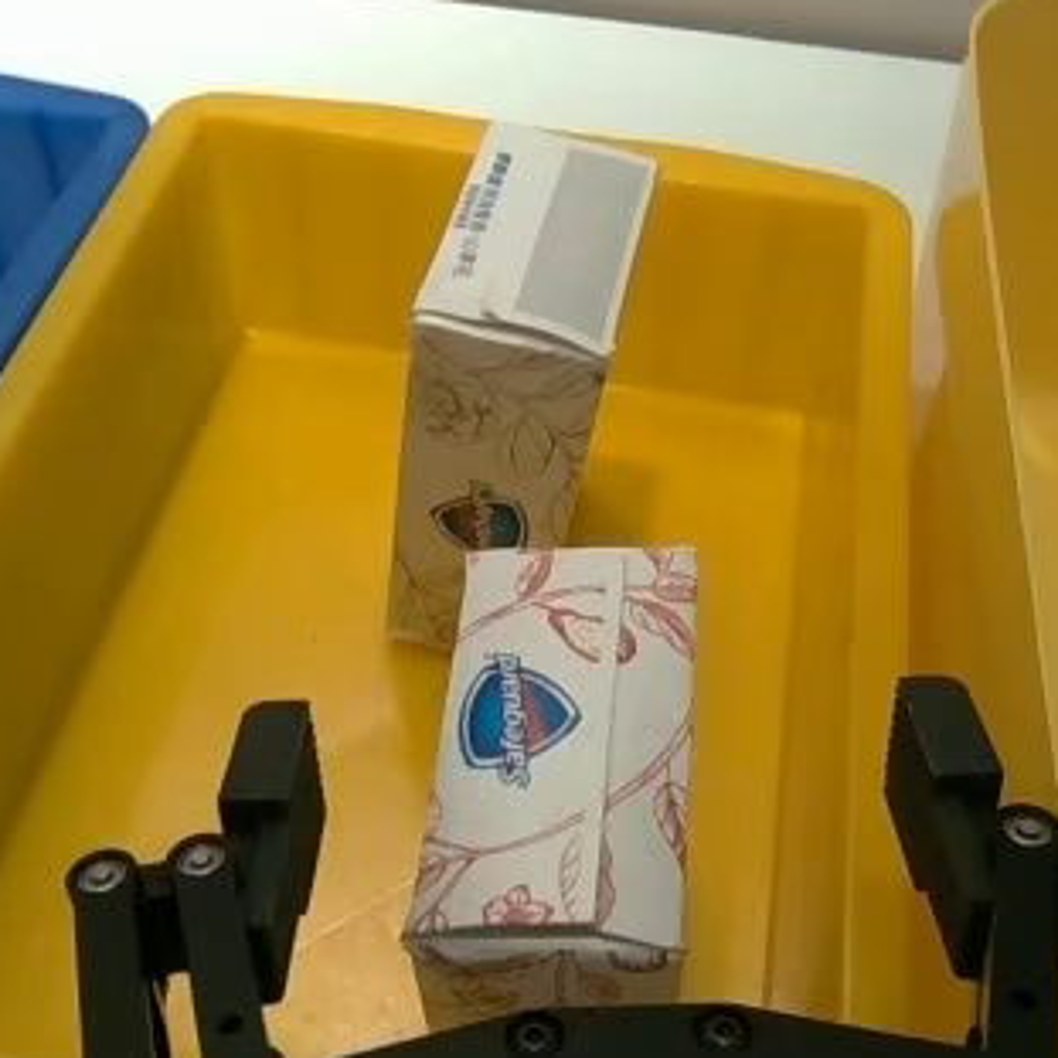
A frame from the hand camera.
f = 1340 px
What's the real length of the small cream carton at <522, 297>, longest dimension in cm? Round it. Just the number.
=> 11
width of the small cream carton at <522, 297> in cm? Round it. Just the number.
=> 3
